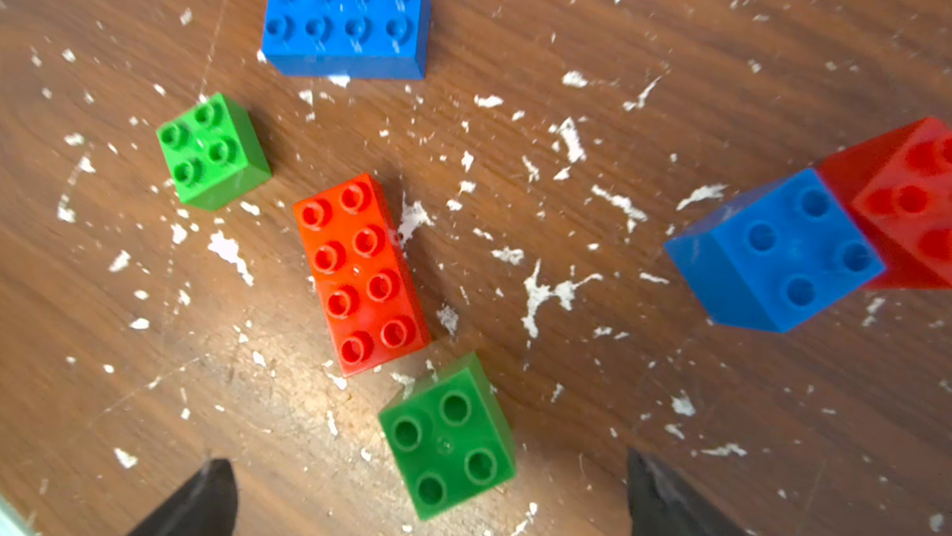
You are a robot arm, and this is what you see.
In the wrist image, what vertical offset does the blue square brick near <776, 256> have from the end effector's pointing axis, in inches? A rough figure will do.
It's 1 inch up.
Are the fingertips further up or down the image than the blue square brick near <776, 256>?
In the image, the fingertips appear further down.
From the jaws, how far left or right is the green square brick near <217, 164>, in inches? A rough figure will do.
3 inches left, more or less.
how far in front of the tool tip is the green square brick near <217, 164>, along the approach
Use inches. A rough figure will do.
About 4 inches.
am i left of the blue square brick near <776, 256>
yes
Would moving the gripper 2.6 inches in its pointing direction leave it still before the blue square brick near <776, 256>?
no
